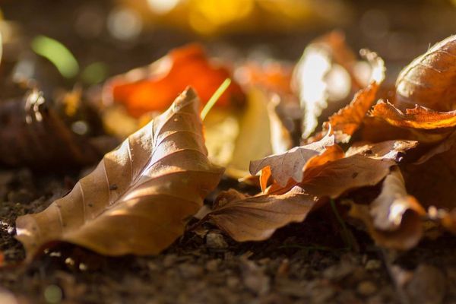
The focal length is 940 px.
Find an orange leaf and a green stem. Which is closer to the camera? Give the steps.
Orange leaf: pixel (172, 82), depth ≈ 45.0 cm
Green stem: pixel (215, 97), depth ≈ 34.2 cm
Compare the depths: 34.2 < 45.0
Closer: green stem
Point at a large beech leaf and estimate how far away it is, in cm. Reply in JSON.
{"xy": [133, 191], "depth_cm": 29.0}
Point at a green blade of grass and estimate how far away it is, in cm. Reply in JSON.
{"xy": [56, 55], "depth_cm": 51.0}
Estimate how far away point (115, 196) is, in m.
0.294
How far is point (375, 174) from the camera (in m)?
0.289
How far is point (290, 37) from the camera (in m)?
0.681
